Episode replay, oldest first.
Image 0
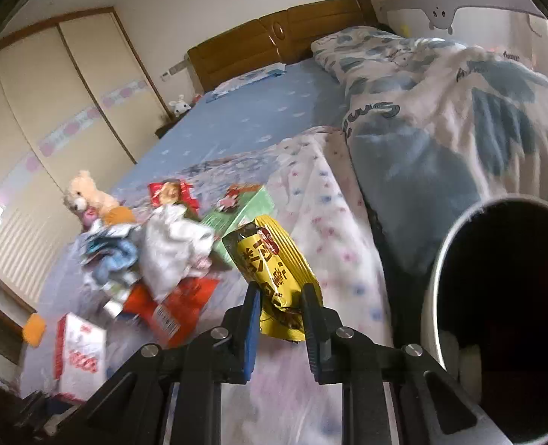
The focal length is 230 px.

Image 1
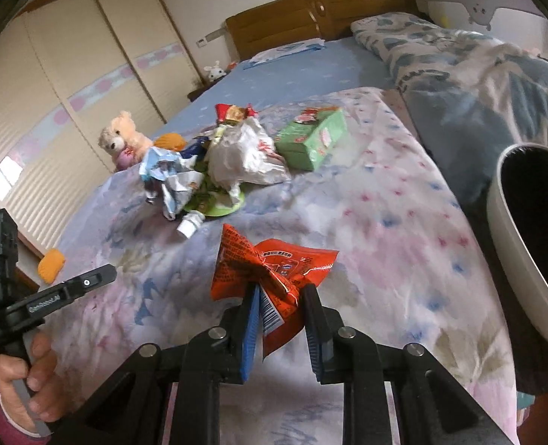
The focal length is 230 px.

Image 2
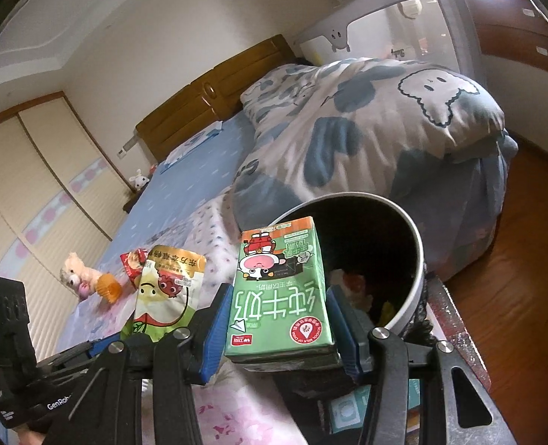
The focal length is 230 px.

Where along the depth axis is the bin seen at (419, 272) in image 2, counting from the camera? It's 6.0 in away.
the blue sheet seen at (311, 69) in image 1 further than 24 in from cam yes
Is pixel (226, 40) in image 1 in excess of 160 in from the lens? no
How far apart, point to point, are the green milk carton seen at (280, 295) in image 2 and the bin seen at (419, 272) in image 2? The distance is about 4.7 in.
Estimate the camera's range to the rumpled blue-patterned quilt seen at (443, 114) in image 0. Approximately 8.5 in.
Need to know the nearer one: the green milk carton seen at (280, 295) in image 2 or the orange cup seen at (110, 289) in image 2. The green milk carton, it seems.
